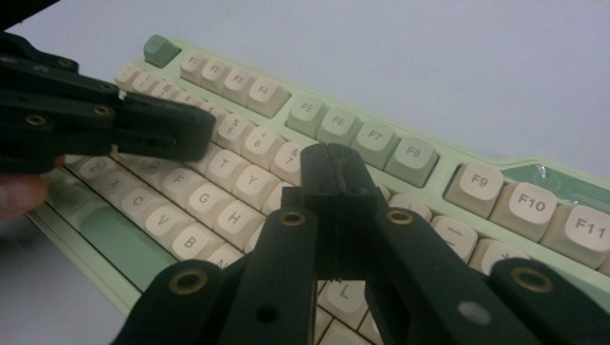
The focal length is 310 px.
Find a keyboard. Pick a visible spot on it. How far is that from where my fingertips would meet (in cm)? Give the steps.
Where the fingertips would meet: at (329, 190), depth ≈ 11.2 cm
Keyboard: at (138, 213), depth ≈ 14.5 cm
Forward = object depth - fingertip depth = 14.5 - 11.2 = 3.3 cm
Right of the fingertips ≈ -8.6 cm
Down from the fingertips ≈ 1.3 cm
Distance = sqrt(forward^2 + right^2 + down^2) = sqrt(3.3^2 + (-8.6)^2 + 1.3^2) = 9.3 cm
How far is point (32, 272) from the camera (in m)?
0.167
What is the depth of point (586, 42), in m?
0.215
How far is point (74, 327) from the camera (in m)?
0.149
